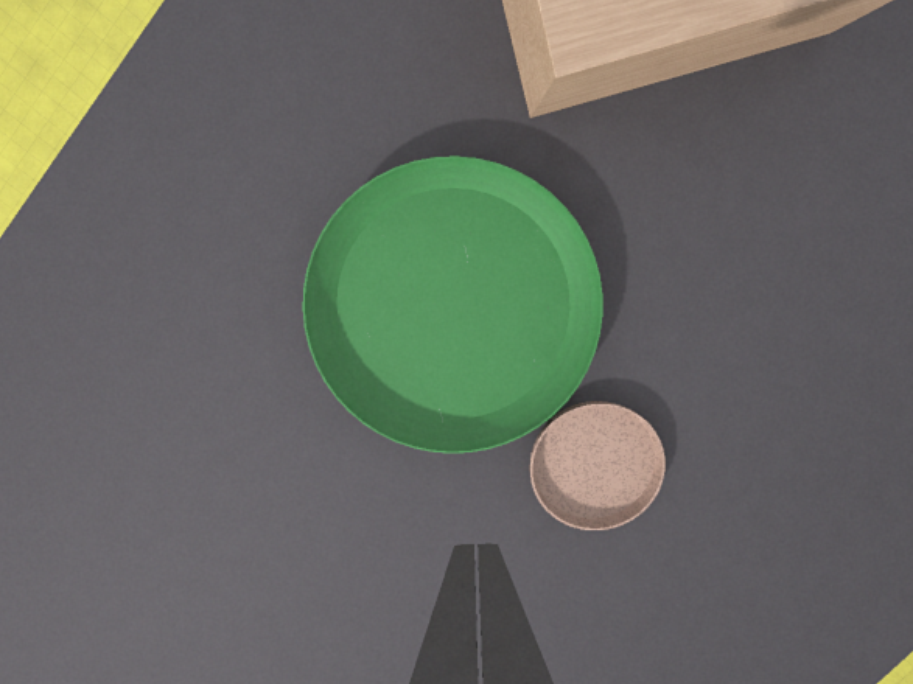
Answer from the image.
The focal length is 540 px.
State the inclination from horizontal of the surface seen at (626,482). 0 deg.
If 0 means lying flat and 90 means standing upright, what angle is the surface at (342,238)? 42 deg.
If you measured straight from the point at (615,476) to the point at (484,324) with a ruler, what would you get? 116 millimeters.
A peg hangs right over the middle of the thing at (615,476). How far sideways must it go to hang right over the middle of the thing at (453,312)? 119 millimeters.
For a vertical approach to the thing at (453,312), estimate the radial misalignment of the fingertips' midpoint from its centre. 30 millimeters.
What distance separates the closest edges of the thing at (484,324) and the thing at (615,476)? 9 millimeters.
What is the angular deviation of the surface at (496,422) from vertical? 49 deg.
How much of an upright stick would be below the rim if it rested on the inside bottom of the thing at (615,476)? 9 millimeters.
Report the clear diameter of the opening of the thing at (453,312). 150 millimeters.
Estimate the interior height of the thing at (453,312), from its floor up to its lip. 15 millimeters.
